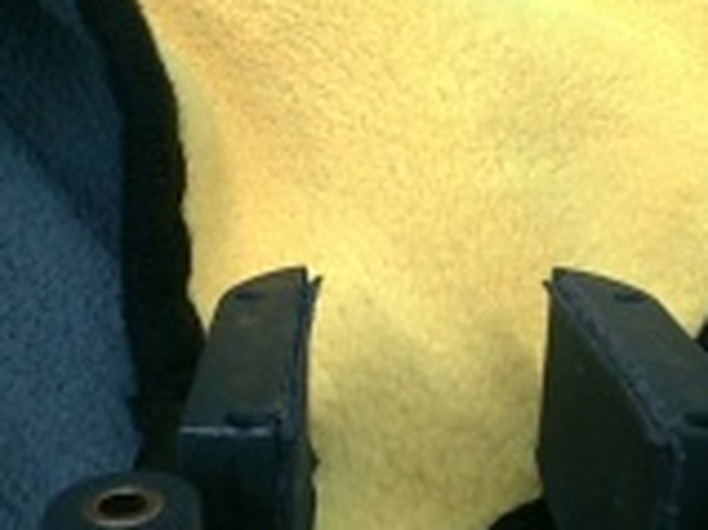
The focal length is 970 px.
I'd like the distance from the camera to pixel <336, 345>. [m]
The depth is 0.109 m.
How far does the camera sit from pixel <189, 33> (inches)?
5.8 in from the camera.
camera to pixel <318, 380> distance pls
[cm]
10.6 cm, roughly.
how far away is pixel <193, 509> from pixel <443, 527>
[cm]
Around 3.9 cm, point to point.
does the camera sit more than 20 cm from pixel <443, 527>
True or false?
false
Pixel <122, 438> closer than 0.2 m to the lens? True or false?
true
